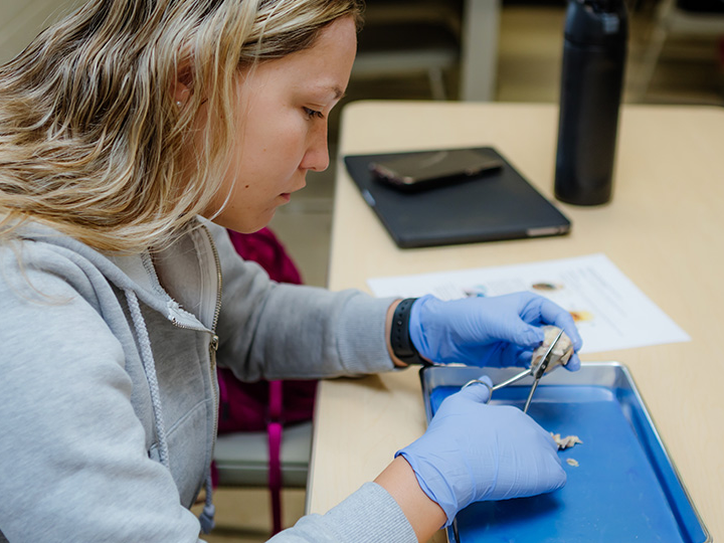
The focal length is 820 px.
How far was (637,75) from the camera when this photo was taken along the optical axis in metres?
4.02

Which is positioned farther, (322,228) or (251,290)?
(322,228)

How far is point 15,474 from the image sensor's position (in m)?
0.53

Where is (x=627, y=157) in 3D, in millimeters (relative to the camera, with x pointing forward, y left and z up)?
(1449, -467, 200)

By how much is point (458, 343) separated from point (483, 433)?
0.21 metres

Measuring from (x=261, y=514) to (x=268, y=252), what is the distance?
0.67 metres

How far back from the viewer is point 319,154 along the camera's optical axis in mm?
779

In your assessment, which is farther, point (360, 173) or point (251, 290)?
point (360, 173)

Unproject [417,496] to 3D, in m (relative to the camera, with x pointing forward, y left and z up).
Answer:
(0.67, -0.05, -0.18)

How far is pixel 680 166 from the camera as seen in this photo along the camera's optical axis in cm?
142

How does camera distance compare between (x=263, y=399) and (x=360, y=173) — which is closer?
(x=263, y=399)

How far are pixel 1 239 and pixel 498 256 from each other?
720 millimetres

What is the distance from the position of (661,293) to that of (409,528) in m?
0.56

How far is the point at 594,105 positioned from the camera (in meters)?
1.22

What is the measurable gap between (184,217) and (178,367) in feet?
0.58

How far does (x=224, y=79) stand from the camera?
25.7 inches

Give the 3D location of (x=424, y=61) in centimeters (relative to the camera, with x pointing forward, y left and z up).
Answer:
(260, -20, 66)

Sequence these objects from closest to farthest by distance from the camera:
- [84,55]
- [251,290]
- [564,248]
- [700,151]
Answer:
[84,55] → [251,290] → [564,248] → [700,151]

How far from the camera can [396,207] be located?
123 cm

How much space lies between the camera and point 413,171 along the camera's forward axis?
131 cm

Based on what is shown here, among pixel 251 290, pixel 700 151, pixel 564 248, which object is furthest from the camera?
pixel 700 151

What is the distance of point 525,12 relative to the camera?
5205mm

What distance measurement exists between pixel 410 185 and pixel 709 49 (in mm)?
3875
